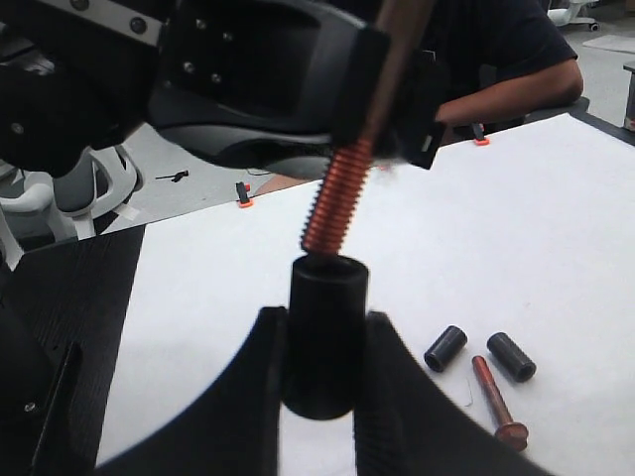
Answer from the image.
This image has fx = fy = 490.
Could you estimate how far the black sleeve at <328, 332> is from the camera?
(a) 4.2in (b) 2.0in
a
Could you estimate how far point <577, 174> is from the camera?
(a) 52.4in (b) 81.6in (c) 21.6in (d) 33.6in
c
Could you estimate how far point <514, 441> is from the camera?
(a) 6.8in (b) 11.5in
b
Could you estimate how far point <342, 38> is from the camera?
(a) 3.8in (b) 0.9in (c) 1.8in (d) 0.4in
a
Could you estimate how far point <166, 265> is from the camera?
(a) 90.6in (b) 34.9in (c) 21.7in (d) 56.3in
c
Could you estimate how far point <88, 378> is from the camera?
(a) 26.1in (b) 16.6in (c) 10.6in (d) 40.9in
b
